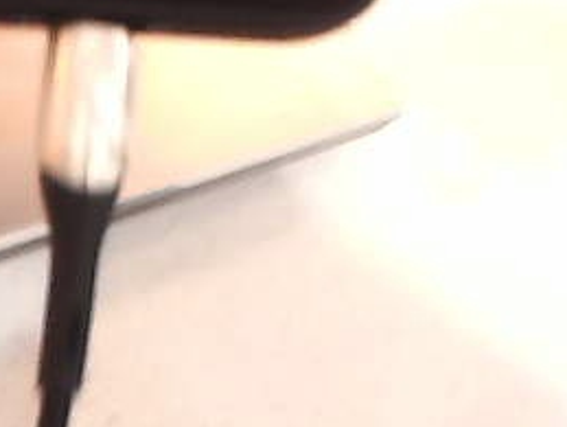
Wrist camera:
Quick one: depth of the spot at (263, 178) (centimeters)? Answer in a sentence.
From the viewpoint of this photo, the spot at (263, 178) is 28.4 centimeters away.
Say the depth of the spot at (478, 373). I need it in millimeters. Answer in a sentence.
From the lens, the spot at (478, 373) is about 306 millimeters away.
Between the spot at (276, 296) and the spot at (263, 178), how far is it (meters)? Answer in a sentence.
As the crow flies, the spot at (263, 178) to the spot at (276, 296) is 0.038 meters.
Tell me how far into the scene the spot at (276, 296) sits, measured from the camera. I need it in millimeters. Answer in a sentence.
From the viewpoint of this photo, the spot at (276, 296) is 265 millimeters away.
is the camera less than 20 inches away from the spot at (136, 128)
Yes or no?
Yes
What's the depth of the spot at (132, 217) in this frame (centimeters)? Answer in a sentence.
The range from the camera to the spot at (132, 217) is 24.5 centimeters.
